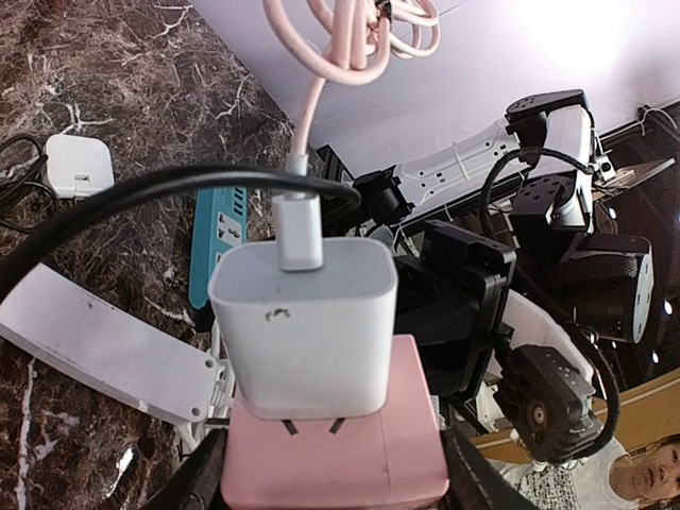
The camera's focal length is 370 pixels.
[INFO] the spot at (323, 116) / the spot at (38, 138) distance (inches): 23.4
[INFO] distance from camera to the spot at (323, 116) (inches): 29.1
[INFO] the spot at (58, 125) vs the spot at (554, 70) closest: spot at (58, 125)
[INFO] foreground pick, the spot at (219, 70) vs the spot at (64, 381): spot at (64, 381)
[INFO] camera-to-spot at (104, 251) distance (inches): 10.4
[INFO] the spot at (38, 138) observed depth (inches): 9.1
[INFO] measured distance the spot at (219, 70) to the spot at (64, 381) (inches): 19.7
